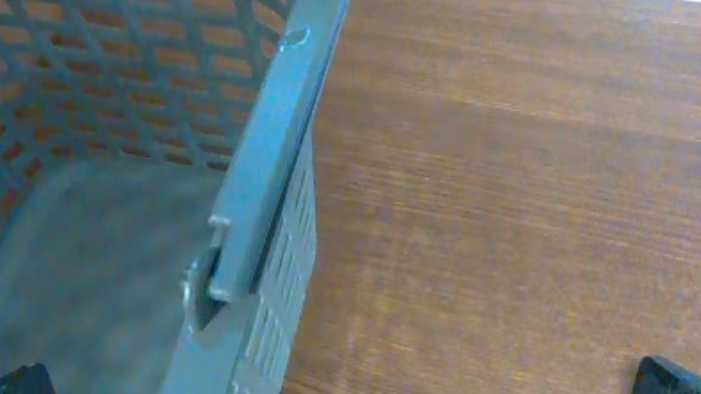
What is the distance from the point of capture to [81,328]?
1.341 ft

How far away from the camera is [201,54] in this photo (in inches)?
12.80

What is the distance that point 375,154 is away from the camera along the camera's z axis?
0.480 metres

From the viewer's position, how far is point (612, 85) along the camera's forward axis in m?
0.491

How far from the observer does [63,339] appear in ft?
1.334

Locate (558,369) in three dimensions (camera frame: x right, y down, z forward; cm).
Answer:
(14.1, 11.7, 39.5)

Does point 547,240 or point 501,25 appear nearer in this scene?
point 547,240

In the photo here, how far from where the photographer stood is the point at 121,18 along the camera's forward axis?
33.8cm

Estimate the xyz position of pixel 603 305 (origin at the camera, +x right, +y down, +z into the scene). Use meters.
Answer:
(0.179, 0.077, 0.412)

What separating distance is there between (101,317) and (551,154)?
0.362 metres

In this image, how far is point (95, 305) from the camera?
0.416m

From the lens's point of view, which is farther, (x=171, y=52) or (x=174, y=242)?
(x=174, y=242)

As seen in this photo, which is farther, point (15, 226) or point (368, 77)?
point (368, 77)

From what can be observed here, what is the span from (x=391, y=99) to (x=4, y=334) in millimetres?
348

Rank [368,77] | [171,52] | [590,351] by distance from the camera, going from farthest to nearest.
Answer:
[368,77], [590,351], [171,52]

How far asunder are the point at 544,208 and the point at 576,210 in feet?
0.079

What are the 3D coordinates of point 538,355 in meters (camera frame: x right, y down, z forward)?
(0.129, 0.109, 0.401)

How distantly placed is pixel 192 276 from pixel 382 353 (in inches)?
11.30

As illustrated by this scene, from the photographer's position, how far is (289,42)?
0.179m

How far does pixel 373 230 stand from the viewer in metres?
0.451

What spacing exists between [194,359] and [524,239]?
33.7cm

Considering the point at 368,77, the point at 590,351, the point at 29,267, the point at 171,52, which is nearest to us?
the point at 171,52

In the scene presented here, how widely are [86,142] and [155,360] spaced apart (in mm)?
181
